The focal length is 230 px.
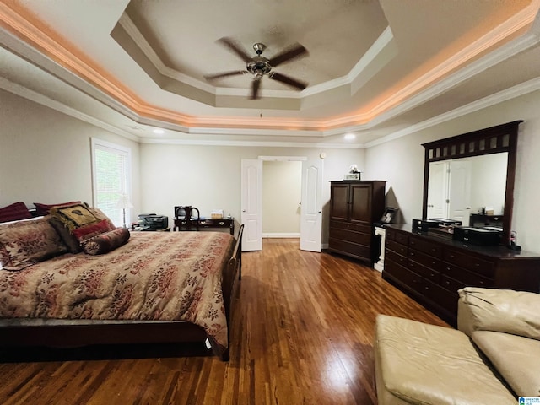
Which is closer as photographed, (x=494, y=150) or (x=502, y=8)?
(x=502, y=8)

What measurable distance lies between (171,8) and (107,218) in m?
2.35

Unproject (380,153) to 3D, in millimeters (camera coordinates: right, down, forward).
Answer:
(2346, -1026, 4855)

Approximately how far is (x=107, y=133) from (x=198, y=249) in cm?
295

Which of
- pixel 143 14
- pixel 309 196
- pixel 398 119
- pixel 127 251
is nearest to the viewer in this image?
pixel 143 14

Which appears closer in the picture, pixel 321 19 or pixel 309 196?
pixel 321 19

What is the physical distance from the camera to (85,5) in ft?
5.40

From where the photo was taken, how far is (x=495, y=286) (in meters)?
2.11

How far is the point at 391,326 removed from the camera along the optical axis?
1.68 meters

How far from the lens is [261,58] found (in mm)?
2238

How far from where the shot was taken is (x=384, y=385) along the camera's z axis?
1.23 metres

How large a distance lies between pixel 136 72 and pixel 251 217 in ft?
11.1

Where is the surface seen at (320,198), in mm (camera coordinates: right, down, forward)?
(1169, -88, 5348)

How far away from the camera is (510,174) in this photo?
2.40 metres

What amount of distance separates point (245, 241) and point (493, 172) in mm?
4265

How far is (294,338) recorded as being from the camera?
7.40 feet

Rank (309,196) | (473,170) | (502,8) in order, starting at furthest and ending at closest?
(309,196) → (473,170) → (502,8)

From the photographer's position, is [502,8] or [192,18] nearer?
[502,8]

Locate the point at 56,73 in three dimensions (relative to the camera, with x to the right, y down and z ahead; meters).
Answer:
(-1.98, -1.20, 2.14)

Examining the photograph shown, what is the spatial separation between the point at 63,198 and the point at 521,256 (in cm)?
509

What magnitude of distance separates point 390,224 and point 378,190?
27.7 inches

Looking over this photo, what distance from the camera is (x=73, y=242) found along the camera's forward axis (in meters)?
2.20

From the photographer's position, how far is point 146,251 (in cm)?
238
